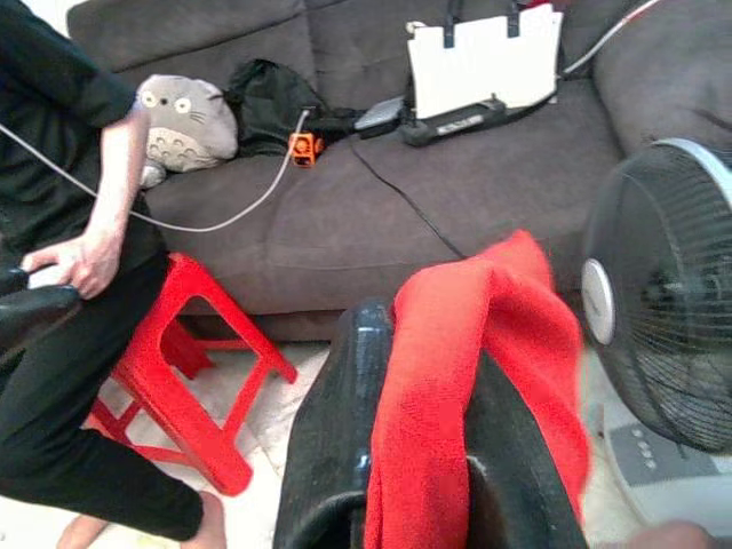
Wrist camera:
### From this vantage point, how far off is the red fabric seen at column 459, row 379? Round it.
6 cm

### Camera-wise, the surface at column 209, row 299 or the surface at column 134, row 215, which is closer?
the surface at column 134, row 215

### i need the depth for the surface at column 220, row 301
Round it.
99 cm

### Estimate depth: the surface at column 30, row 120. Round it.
71 cm

